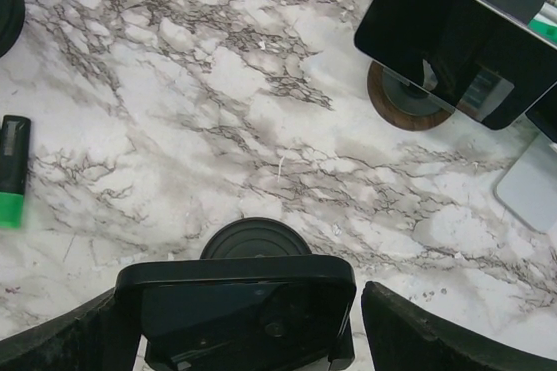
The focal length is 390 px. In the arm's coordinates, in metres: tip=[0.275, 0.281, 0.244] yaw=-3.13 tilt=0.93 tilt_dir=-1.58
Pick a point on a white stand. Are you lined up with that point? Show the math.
White stand: at (539, 187)
Where the gripper would land if lowered vertically: (250, 292)
Offset right in the image ≈ 0.279 m
Offset up in the image ≈ 0.082 m
Image right, in the arm's axes = (cos(yaw), sin(yaw)) = (cos(-3.13), sin(-3.13)) = (-1.000, -0.012)
Image up, in the arm's axes = (-sin(yaw), cos(yaw)) = (0.012, -1.000)
Move = offset right × image right + offset up × image up = 0.279 × (-1.000, -0.012) + 0.082 × (0.012, -1.000) = (-0.278, -0.085) m
Target = tip + move = (0.275, 0.281) + (-0.278, -0.085) = (-0.003, 0.196) m
Length of the move = √((-0.278)² + (-0.085)²) = 0.291 m
Lined up (within 0.02 m)? 0.291 ≥ 0.02, so no
